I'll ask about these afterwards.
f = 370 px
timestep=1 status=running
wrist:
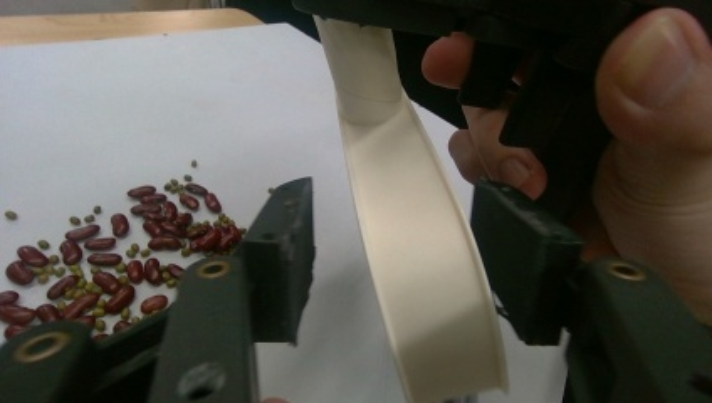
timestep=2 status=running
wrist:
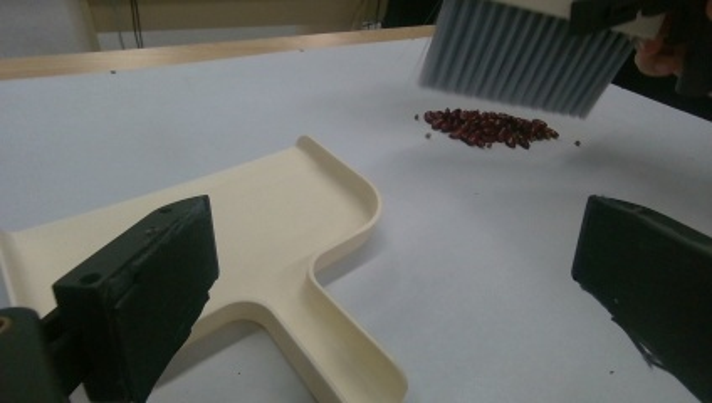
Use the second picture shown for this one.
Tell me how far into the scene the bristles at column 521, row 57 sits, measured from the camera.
Approximately 10.2 inches.
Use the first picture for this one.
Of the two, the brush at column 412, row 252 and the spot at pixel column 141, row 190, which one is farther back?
The spot at pixel column 141, row 190.
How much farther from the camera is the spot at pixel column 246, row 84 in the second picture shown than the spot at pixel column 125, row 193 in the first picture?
4.2 inches.
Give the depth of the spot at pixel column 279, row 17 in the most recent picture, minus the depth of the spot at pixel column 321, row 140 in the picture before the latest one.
44.9 inches.
